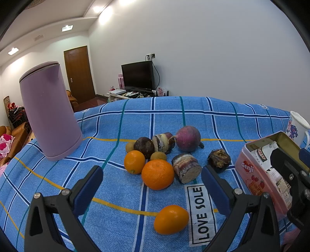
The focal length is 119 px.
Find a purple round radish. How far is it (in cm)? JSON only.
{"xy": [188, 138], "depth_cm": 20.4}
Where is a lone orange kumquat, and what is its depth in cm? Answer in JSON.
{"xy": [171, 219], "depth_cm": 10.3}
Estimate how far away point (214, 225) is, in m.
0.098
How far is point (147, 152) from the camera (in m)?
0.211
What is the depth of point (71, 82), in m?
3.126
